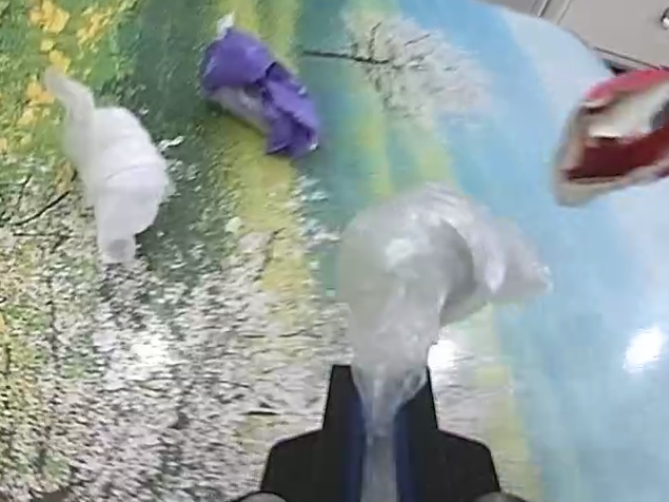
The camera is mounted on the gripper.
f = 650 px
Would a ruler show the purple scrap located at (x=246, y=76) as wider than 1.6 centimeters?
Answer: yes
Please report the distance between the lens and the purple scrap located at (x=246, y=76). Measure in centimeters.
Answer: about 27.7 centimeters
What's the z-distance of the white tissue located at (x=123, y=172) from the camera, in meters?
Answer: about 0.215 meters
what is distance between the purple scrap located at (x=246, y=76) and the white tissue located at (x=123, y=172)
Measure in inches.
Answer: about 3.3 inches
